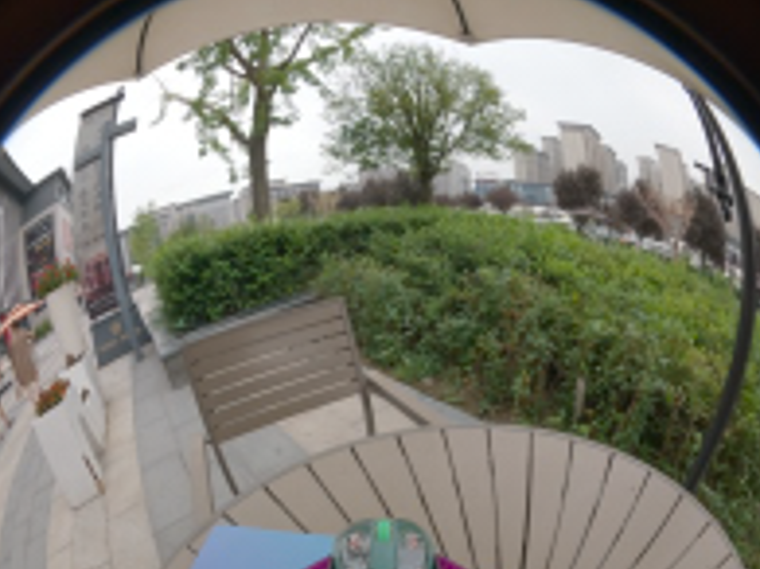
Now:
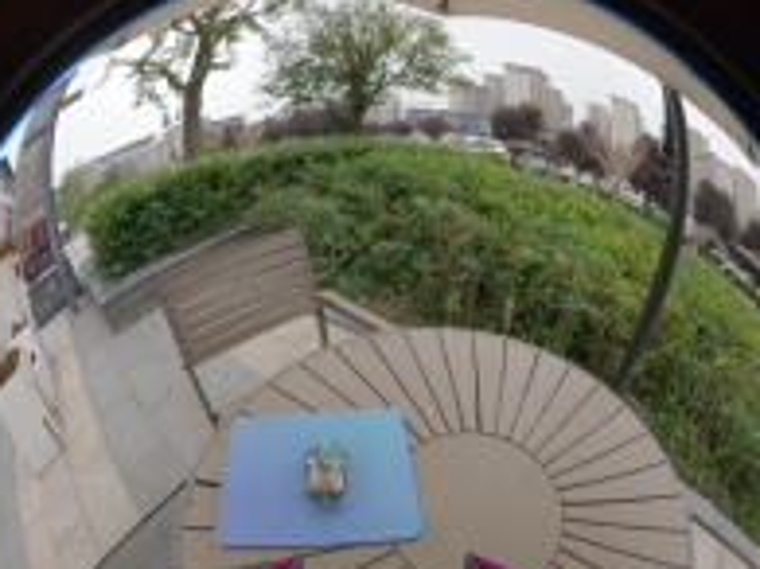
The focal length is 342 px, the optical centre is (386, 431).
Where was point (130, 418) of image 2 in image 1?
[173, 478]
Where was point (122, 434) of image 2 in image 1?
[163, 492]
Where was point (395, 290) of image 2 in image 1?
[461, 371]
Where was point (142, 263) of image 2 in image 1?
[205, 321]
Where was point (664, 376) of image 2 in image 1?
[736, 454]
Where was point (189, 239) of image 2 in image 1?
[255, 303]
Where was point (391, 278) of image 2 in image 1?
[458, 358]
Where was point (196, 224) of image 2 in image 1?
[263, 288]
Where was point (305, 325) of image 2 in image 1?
[366, 404]
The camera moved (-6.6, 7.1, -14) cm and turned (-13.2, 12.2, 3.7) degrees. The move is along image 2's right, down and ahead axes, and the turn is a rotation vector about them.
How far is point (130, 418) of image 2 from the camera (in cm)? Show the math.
In image 1: (173, 478)
Lens distortion: too large to triangulate
Depth by eye ≈ 148.8 cm
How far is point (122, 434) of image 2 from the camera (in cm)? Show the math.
In image 1: (163, 492)
Lens distortion: too large to triangulate
Depth by eye ≈ 142.0 cm
